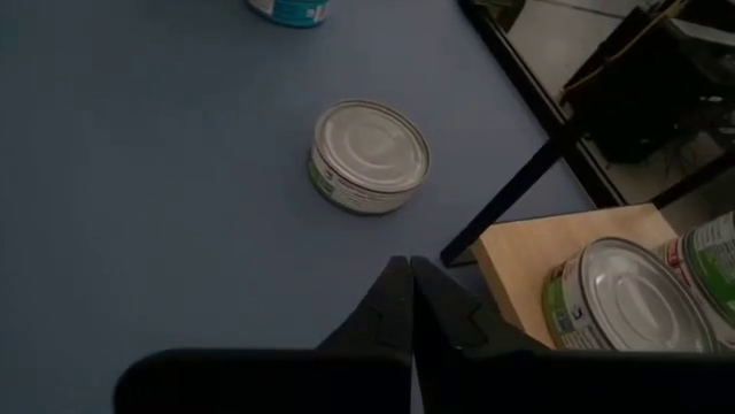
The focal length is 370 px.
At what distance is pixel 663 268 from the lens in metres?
0.221

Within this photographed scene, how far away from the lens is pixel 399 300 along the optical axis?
76 mm

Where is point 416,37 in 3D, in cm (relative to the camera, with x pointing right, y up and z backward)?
(5.2, 20.1, -43.4)

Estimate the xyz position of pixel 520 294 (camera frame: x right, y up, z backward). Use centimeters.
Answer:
(8.7, -4.9, -21.7)

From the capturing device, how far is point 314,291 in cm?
22.3

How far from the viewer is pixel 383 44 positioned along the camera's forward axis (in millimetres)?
401

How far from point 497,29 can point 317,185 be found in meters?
0.367

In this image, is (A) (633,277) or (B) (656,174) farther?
(B) (656,174)

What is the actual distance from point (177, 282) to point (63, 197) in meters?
0.081

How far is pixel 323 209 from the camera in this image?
25.7cm

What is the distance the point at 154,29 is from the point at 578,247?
1.201ft

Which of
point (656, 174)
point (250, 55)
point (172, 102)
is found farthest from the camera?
point (656, 174)

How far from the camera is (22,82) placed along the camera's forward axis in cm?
23.6

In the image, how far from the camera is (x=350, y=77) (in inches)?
13.78

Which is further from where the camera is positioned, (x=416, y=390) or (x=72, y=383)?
(x=416, y=390)

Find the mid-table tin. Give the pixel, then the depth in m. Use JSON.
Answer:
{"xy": [370, 140], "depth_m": 0.265}

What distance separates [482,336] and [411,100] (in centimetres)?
32.7

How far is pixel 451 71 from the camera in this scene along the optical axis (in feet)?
1.370
